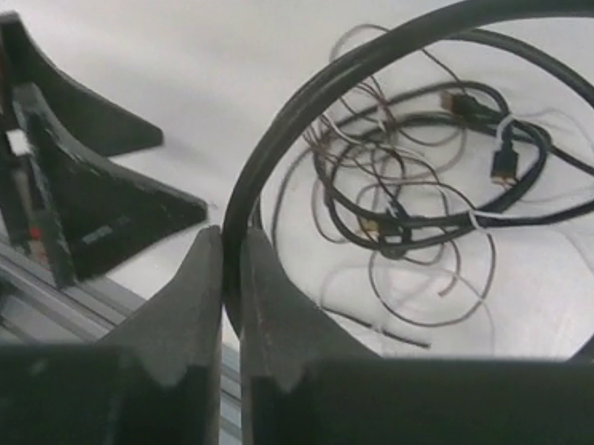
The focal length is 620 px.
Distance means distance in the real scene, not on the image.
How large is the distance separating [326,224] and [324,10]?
0.183 metres

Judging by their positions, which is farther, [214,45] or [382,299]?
[214,45]

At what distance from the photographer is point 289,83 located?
1.696 feet

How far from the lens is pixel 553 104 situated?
0.460 metres

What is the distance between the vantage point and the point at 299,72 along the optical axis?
516 millimetres

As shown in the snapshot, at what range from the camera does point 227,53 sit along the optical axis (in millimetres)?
536

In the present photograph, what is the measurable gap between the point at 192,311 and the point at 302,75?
444mm

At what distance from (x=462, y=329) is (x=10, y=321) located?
39.3cm

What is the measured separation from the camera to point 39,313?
0.550 meters

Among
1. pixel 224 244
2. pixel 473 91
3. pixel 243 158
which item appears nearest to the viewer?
pixel 224 244

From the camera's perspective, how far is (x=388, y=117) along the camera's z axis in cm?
49.0

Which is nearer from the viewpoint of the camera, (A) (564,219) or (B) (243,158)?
(A) (564,219)

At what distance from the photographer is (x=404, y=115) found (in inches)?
19.14

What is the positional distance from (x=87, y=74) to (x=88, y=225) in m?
0.332

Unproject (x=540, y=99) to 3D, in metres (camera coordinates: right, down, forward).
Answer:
(0.177, -0.091, 0.463)

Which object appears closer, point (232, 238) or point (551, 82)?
point (232, 238)

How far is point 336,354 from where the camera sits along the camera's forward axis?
78 mm

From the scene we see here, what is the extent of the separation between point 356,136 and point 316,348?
42.4 centimetres

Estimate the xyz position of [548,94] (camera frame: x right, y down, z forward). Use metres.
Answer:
(0.182, -0.094, 0.462)

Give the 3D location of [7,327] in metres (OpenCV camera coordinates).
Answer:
(-0.267, 0.097, 0.557)

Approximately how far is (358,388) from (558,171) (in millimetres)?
458

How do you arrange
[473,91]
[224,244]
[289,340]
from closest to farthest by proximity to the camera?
[289,340] < [224,244] < [473,91]

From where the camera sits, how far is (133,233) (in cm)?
31.0
